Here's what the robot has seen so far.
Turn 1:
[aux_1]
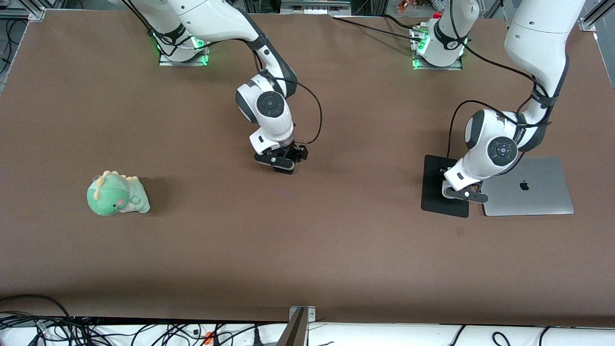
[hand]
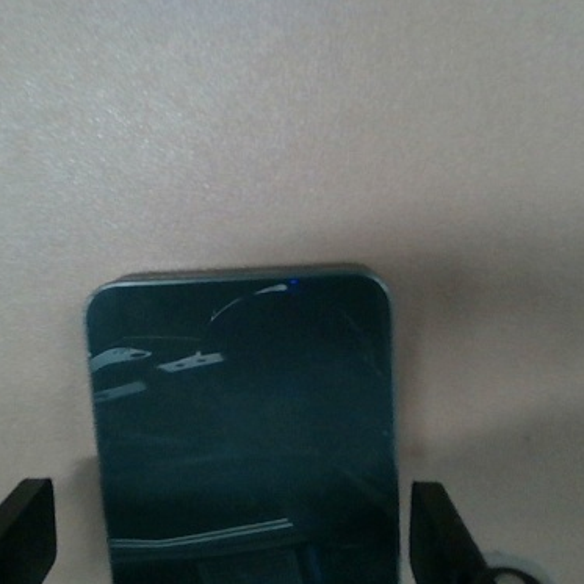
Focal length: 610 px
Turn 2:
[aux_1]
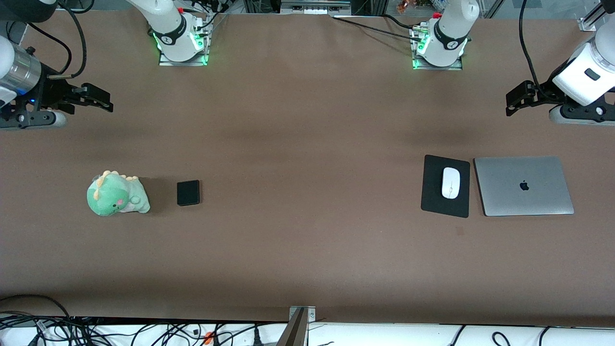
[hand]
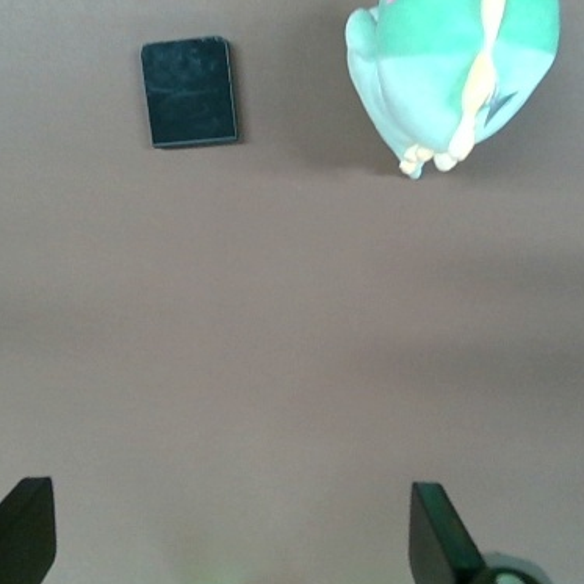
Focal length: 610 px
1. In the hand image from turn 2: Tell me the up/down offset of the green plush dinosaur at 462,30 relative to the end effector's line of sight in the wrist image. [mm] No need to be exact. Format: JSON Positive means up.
{"up_mm": 171}
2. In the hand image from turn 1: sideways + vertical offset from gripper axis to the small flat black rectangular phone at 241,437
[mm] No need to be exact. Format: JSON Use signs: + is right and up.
{"right_mm": 2, "up_mm": 23}
